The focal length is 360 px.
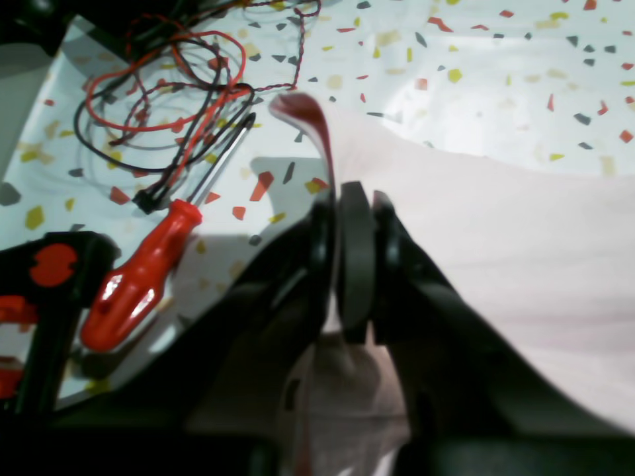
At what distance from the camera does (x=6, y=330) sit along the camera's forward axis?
0.202 meters

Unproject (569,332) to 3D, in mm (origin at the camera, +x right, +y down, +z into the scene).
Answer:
(127, 48, 169)

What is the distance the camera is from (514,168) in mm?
201

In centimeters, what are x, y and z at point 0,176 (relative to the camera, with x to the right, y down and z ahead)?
(-19.3, -3.8, 23.6)

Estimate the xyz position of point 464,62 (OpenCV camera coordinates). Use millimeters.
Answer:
(101, -121, 239)

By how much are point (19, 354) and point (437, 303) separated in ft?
0.728

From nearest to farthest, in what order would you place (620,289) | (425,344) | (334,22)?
1. (425,344)
2. (620,289)
3. (334,22)

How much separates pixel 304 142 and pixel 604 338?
0.646ft

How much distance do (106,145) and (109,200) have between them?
40 millimetres

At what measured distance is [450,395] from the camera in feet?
0.209

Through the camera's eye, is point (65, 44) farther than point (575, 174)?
Yes

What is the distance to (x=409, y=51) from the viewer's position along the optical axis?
246 mm

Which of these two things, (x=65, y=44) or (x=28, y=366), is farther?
(x=65, y=44)

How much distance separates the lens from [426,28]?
0.253 m

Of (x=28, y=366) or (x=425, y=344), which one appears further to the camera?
(x=28, y=366)

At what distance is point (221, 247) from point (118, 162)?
91mm

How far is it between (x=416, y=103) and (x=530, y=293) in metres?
0.136

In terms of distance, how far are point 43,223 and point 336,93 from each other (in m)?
0.195

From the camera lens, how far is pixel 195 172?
0.740 feet

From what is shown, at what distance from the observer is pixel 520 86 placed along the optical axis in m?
0.226

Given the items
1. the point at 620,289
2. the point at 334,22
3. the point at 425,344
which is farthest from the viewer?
the point at 334,22

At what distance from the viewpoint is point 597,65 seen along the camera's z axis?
0.739 feet

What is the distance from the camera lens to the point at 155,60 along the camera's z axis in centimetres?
25.8
